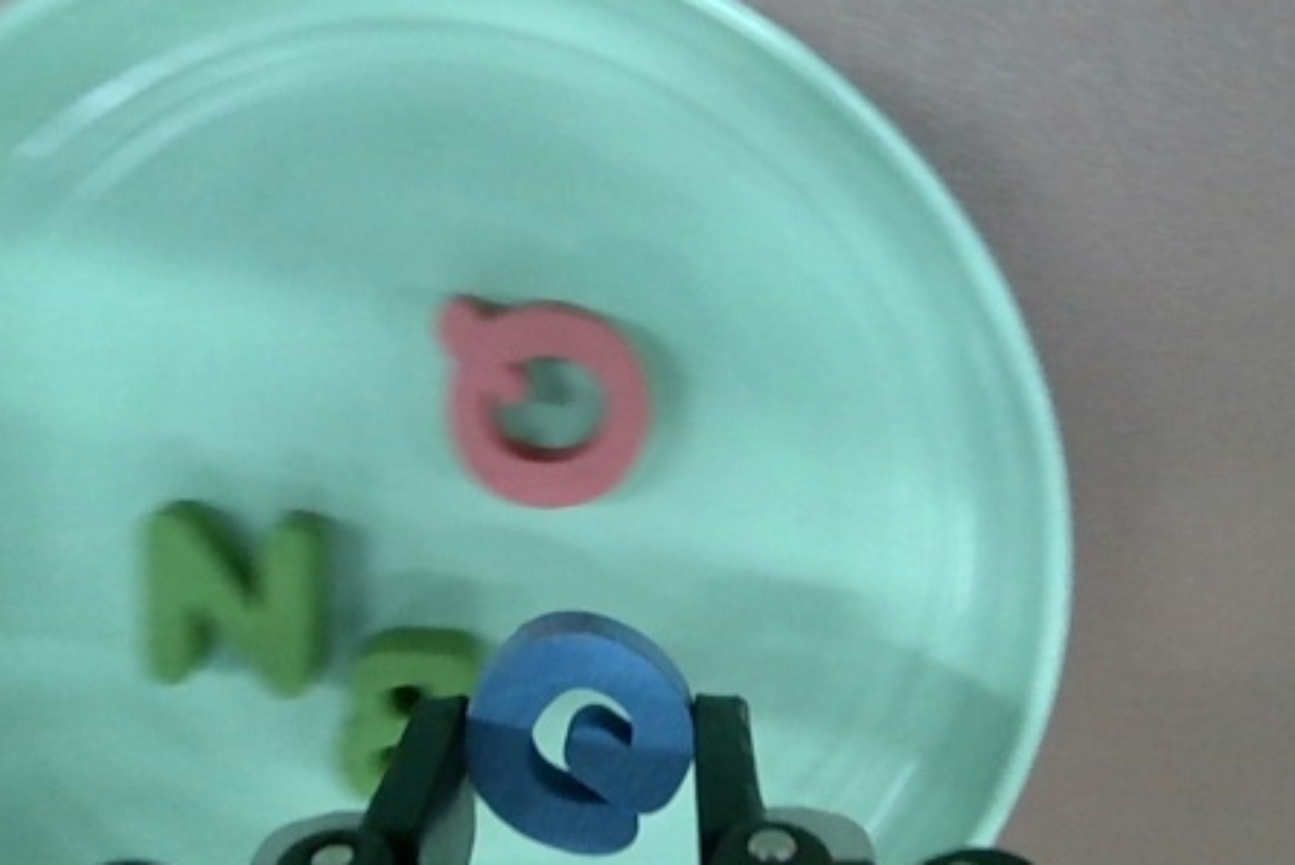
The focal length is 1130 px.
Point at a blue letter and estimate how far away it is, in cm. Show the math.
Location: (580, 735)
Edge pixels: (521, 831), (639, 633)
Apparent span = sqrt((639 - 521)**2 + (831 - 633)**2) = 230 px
True span ~ 3.1 cm
Distance = focal length * true span / apparent span = 1130 * 3.1 / 230 = 15.2 cm
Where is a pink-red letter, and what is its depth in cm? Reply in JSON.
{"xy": [551, 403], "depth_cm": 18.3}
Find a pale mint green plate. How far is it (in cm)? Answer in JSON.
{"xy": [822, 225], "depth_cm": 17.1}
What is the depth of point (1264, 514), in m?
0.19
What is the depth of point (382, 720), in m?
0.19
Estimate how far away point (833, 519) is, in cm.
18.4
